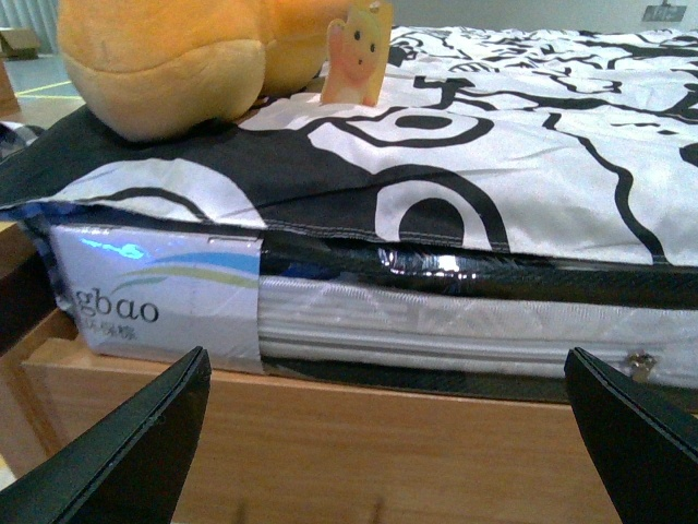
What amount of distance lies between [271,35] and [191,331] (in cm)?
18.8

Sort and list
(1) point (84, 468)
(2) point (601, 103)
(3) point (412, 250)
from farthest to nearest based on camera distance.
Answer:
(2) point (601, 103) → (3) point (412, 250) → (1) point (84, 468)

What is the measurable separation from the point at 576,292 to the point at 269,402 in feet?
0.570

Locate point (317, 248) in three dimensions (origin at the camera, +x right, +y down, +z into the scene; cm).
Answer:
(-1.5, -0.9, 20.8)

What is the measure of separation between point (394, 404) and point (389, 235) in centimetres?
10.1

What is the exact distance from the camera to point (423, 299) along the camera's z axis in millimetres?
217

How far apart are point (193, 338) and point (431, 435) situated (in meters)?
0.146

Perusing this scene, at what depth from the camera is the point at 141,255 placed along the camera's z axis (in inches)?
8.49

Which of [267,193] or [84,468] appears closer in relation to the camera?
[84,468]

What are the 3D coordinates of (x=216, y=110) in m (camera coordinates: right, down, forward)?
(-0.076, -0.089, 0.247)

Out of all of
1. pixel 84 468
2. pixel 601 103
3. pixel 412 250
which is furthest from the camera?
pixel 601 103

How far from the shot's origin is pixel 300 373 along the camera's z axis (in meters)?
0.244

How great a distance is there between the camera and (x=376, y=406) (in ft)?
0.809

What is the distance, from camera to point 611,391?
0.276ft

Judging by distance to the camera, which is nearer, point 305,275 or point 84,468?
point 84,468

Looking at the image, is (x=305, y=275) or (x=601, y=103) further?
(x=601, y=103)

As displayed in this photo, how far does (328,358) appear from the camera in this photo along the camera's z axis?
238 millimetres

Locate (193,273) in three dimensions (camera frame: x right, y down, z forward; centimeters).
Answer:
(-7.8, 0.3, 21.7)

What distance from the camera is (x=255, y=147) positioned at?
0.237 m

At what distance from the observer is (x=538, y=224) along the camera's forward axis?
0.679 feet

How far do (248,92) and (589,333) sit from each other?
231mm

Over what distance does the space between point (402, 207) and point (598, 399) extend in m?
0.137

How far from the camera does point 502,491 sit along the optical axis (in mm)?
273
